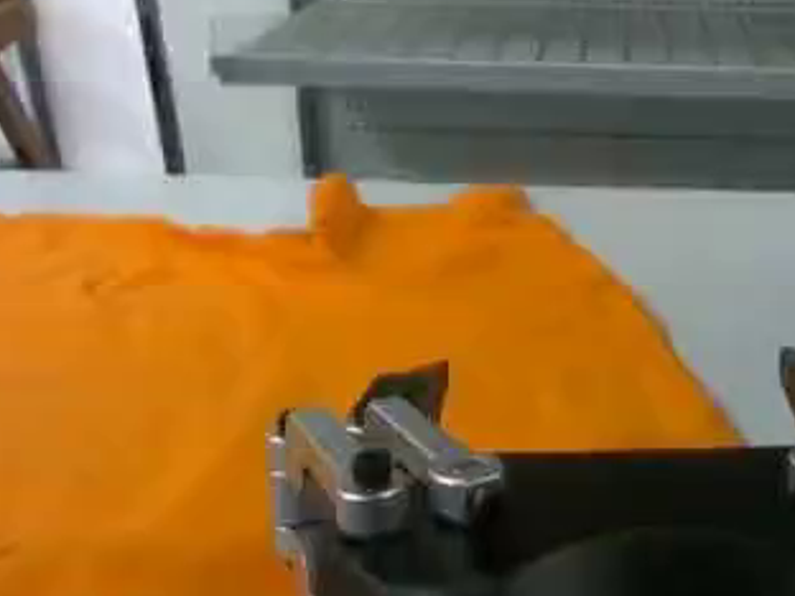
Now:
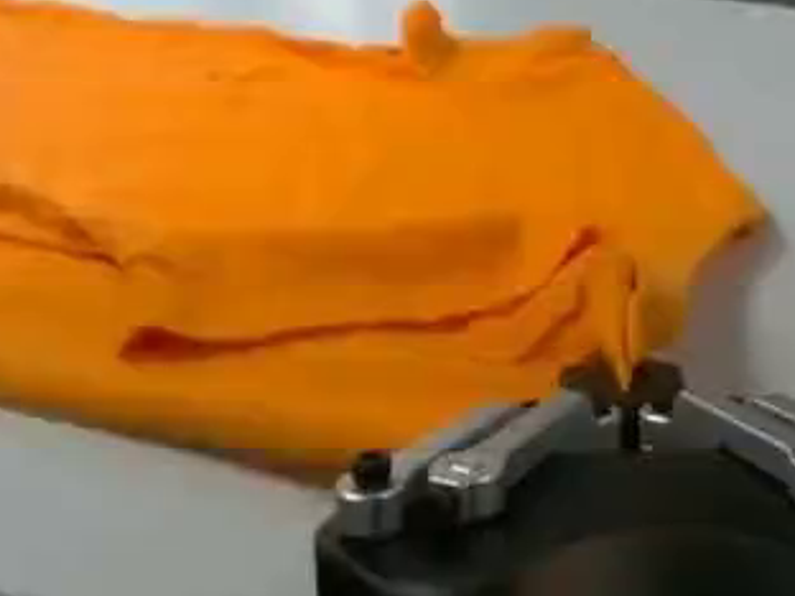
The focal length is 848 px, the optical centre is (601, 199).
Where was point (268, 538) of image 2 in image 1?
out of view
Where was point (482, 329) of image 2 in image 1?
out of view
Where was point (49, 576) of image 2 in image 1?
out of view
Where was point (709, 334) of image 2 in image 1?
out of view
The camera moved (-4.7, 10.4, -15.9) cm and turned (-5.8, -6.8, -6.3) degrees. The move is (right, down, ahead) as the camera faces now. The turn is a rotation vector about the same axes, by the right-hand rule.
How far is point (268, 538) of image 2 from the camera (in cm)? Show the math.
Match in image 1: out of view, so can't triangulate
Estimated depth ≈ 21.9 cm
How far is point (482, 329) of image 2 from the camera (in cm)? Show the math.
Match in image 1: out of view, so can't triangulate
Estimated depth ≈ 27.6 cm
